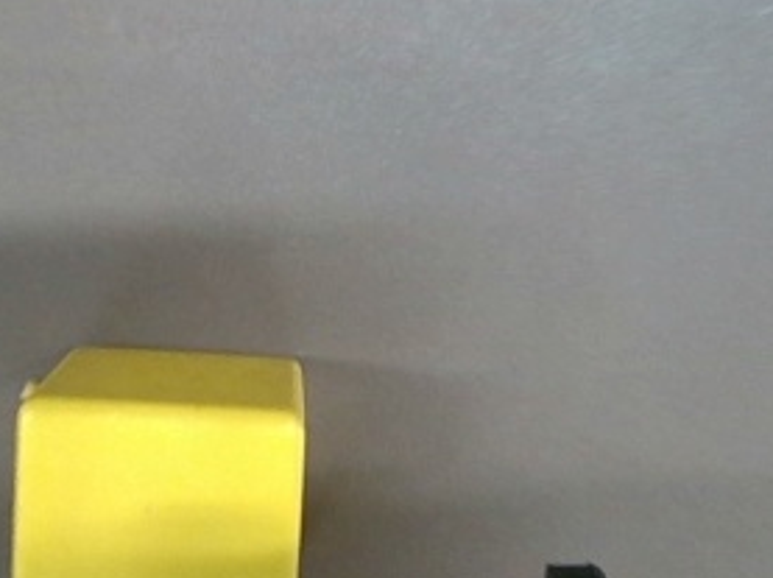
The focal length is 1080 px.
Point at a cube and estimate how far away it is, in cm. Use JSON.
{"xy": [157, 512], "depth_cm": 18.2}
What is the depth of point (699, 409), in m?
0.23
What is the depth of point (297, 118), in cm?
22.6
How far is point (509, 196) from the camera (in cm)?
22.6
